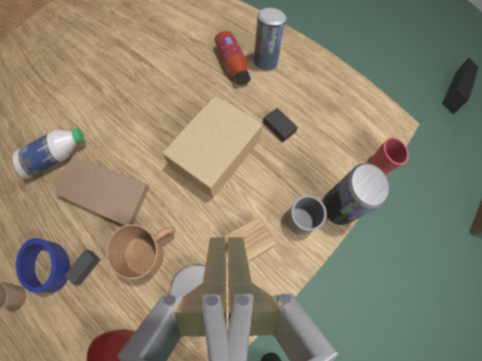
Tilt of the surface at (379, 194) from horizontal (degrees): 0 degrees
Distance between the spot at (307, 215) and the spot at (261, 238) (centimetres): 9.2 cm
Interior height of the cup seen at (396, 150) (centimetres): 6.1 cm
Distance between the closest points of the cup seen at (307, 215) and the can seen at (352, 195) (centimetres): 1.5 cm
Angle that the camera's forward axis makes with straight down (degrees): 20 degrees
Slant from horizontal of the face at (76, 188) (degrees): 0 degrees
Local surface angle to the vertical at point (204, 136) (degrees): 90 degrees
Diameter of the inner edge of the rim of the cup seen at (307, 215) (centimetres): 4.8 cm
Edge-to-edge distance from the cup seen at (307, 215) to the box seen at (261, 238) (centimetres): 3.6 cm
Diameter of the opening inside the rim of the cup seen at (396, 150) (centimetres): 4.7 cm
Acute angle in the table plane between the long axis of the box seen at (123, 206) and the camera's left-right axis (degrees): 19 degrees
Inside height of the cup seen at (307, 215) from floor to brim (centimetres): 4.6 cm
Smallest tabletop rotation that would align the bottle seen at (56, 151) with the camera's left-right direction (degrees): 22 degrees
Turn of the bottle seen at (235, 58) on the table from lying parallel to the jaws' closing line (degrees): 74 degrees
